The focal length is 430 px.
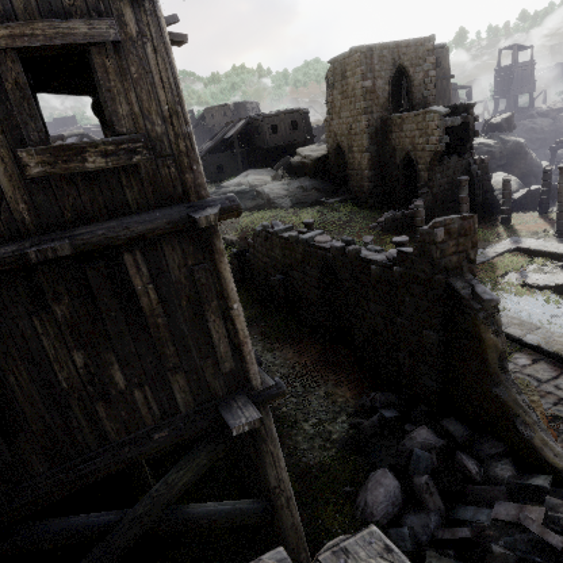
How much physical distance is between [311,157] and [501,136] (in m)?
17.9

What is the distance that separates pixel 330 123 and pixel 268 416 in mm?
31919

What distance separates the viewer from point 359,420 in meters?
11.7

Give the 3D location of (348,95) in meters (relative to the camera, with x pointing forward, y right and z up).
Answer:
(31.66, 4.70, 13.14)

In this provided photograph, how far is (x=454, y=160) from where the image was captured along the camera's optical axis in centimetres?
2834

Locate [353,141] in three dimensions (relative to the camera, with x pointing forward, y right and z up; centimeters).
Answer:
(3251, 525, 1019)

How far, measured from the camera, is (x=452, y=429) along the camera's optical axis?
1022 cm

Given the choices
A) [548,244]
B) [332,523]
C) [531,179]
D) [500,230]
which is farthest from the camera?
[531,179]

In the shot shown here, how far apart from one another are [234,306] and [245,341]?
57 centimetres

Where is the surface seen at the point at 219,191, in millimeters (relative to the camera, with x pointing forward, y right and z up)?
(35734, -5094, 7308)

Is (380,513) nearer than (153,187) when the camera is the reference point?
No

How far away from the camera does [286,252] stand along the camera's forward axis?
1760 cm

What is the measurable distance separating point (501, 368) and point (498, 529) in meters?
3.39

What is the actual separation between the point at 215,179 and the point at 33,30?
44.1m

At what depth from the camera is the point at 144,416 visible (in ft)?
18.7

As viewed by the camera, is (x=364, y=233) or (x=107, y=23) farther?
(x=364, y=233)

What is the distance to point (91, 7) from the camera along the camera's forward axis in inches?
181

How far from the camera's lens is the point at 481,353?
962 centimetres

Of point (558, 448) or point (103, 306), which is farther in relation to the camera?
point (558, 448)

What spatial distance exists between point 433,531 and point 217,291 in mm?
6657

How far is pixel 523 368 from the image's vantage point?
14.0 m

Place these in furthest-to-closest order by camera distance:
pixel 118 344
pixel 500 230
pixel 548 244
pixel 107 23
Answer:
pixel 500 230 → pixel 548 244 → pixel 118 344 → pixel 107 23

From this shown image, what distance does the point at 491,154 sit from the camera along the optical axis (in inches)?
1568
